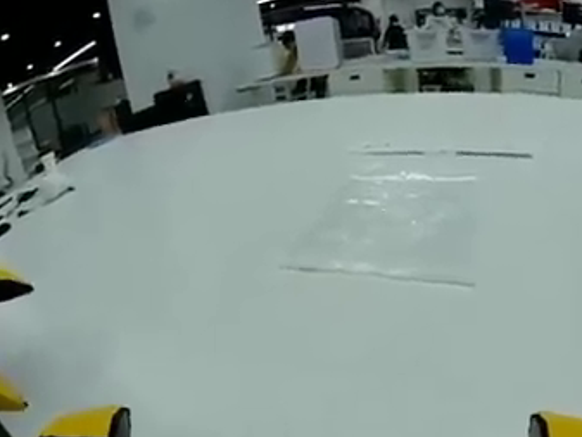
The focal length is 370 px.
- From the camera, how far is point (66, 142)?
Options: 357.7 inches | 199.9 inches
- 199.9 inches
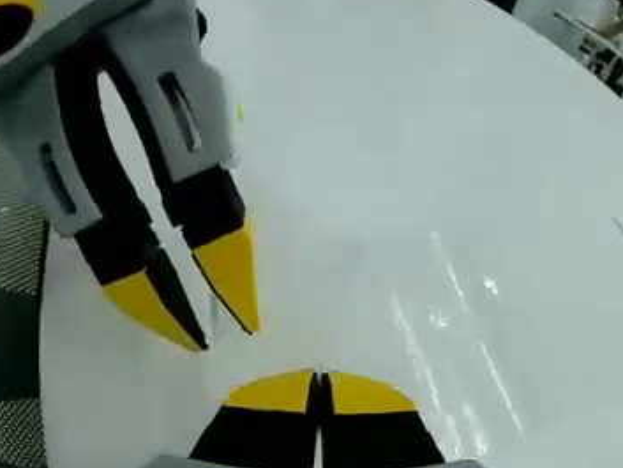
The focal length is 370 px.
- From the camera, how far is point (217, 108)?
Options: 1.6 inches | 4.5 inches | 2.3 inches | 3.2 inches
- 4.5 inches
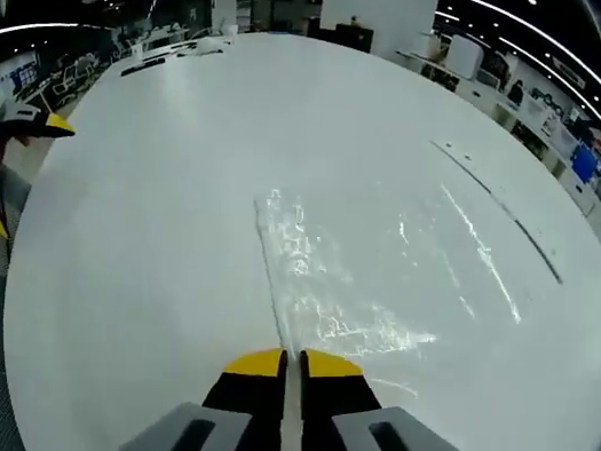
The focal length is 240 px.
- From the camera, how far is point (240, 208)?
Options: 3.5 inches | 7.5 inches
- 7.5 inches
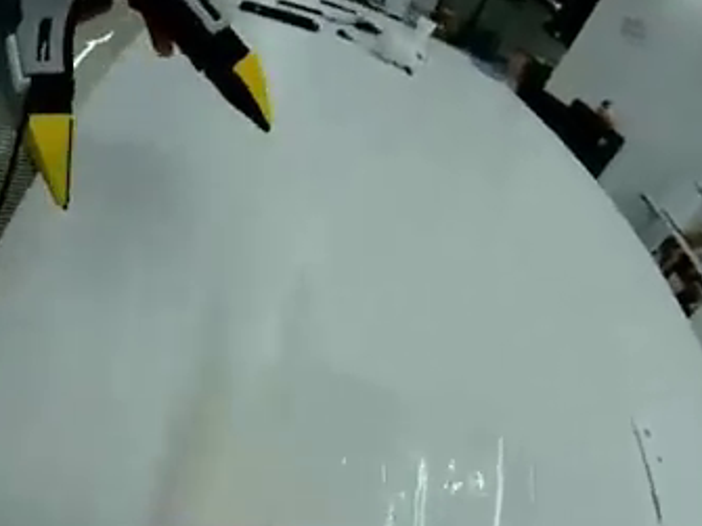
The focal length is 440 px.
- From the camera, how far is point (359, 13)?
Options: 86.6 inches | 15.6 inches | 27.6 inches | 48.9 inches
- 48.9 inches
